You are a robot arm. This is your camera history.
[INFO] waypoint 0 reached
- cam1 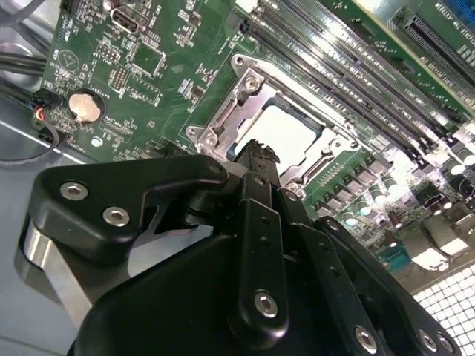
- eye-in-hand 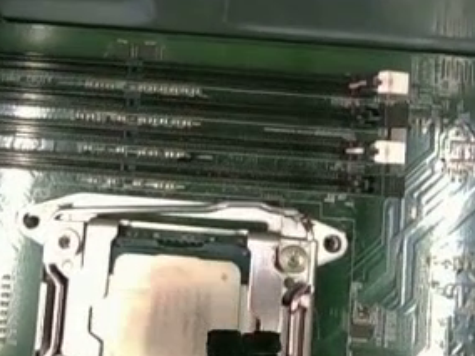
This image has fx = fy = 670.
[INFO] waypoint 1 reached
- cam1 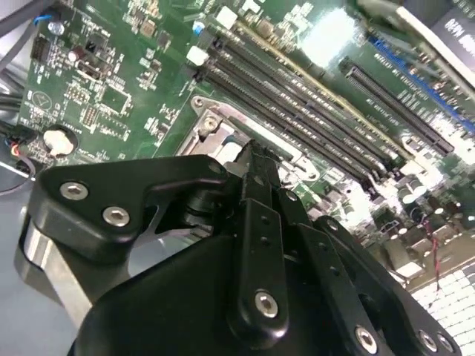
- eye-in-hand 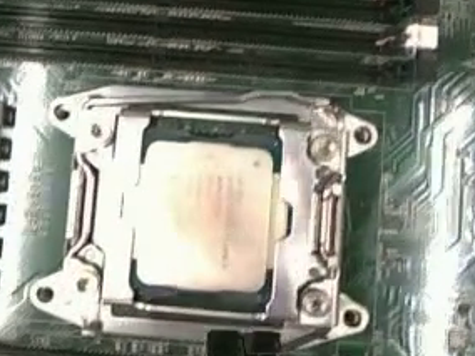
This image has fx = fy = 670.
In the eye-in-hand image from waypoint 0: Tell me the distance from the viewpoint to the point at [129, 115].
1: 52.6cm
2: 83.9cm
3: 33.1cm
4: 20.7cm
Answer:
4
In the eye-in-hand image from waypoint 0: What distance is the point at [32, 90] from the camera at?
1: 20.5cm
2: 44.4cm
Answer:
1
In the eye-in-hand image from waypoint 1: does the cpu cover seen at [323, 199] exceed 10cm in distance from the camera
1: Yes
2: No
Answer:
1
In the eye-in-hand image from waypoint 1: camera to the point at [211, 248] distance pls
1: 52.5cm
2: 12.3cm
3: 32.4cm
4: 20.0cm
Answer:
4
